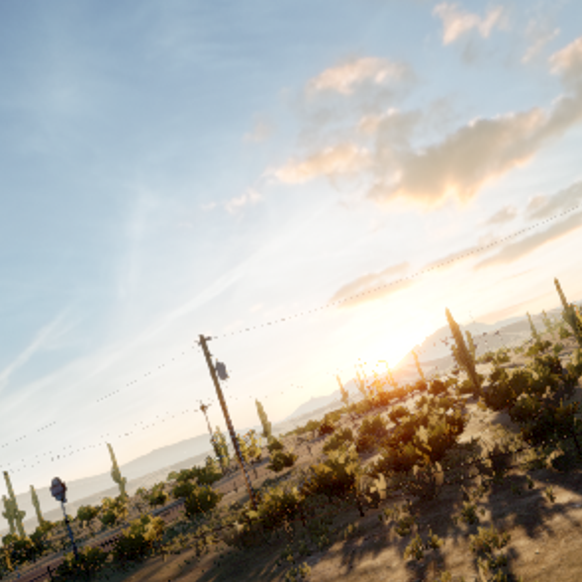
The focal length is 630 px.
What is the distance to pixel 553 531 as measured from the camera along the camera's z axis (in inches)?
492

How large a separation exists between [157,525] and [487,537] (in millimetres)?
26585

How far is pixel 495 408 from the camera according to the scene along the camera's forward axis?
3629 centimetres

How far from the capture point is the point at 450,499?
19.1m

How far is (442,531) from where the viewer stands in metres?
15.8

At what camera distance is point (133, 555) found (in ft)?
97.2

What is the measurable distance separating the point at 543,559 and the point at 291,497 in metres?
15.2

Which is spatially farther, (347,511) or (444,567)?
(347,511)

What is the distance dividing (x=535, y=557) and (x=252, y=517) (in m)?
14.8

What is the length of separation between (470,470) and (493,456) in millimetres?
4023

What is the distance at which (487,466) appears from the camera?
21396 millimetres

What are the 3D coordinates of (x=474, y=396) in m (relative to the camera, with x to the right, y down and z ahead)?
(16.47, 9.69, 53.87)

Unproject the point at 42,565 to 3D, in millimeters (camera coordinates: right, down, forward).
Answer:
(-16359, 18895, 44883)

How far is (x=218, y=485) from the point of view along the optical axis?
5969 cm

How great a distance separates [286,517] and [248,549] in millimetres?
3496

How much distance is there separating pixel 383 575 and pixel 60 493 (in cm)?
2266

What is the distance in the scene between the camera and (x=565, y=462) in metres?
16.7

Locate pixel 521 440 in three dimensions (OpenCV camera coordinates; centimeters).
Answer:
(898, 589, 2313)

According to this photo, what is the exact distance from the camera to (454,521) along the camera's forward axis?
1617cm
